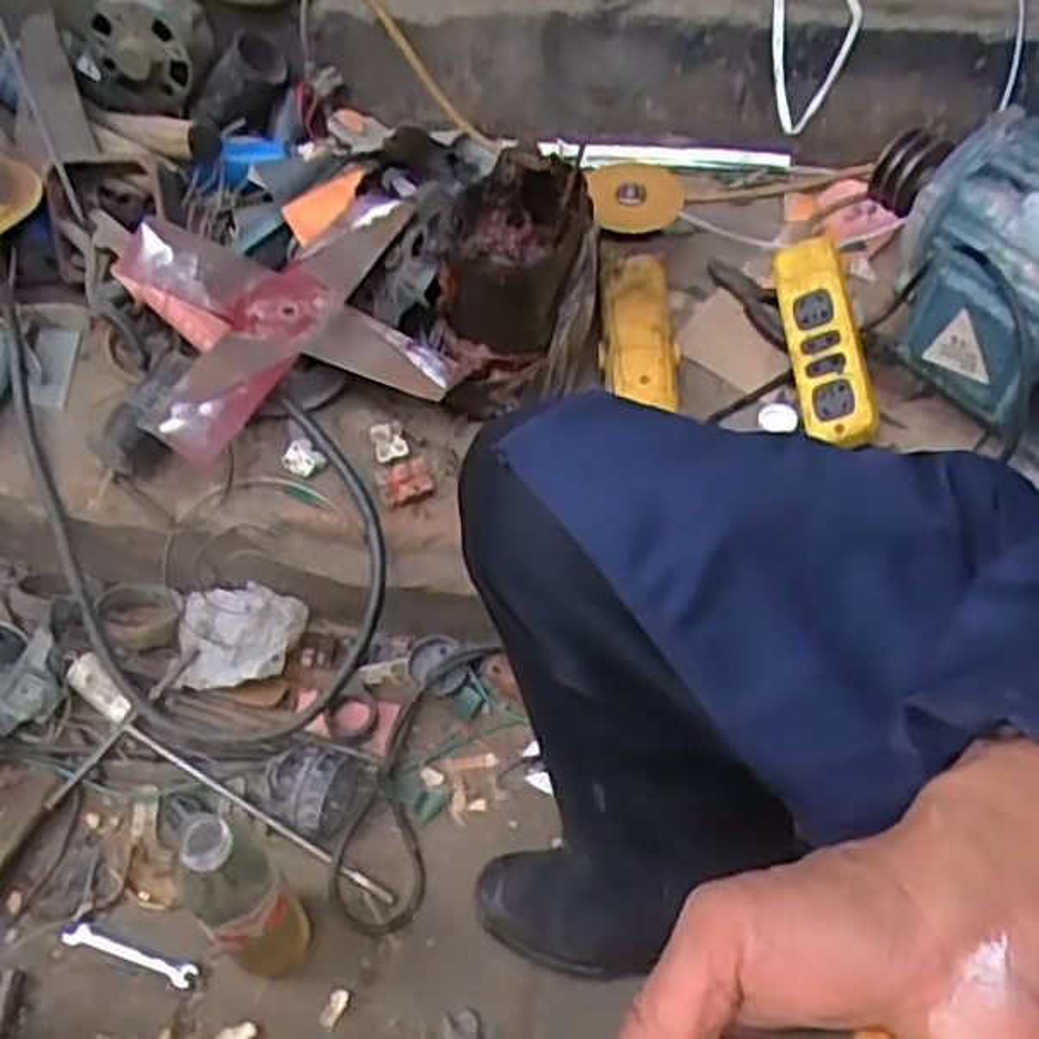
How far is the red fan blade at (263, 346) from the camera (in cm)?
92.1
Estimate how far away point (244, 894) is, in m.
0.713
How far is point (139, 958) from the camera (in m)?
0.828
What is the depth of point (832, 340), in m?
0.862
